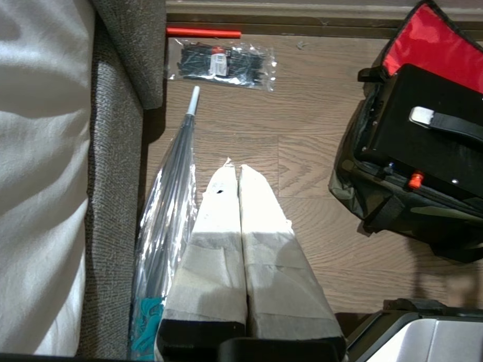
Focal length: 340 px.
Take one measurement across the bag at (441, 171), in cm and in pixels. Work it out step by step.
Real size ≈ 42.2 cm
Edges: (423, 242), (476, 43)
Size in the image = √((476 − 423)² + (242 − 43)²) = 206 px
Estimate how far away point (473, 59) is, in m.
0.674
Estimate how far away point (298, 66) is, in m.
0.738
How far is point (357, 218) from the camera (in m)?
0.668
